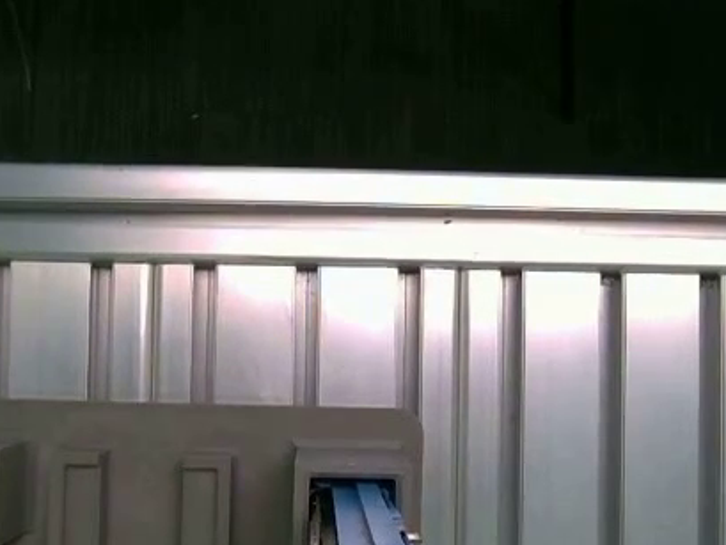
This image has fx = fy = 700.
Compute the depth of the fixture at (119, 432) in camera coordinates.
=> around 25.0 centimetres
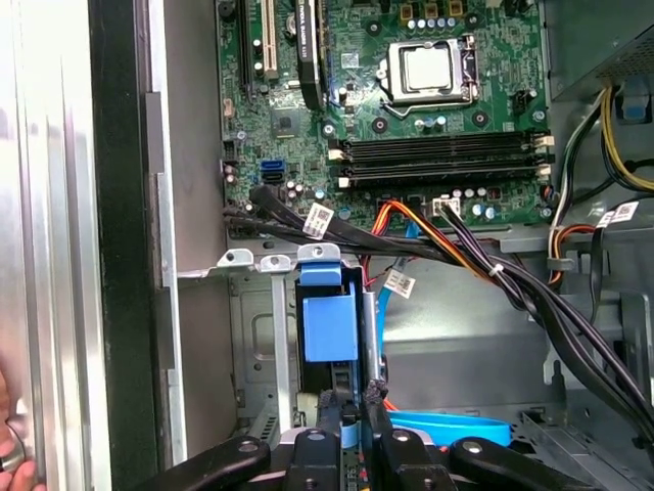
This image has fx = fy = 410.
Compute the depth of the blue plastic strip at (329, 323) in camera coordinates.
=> around 16.3 centimetres
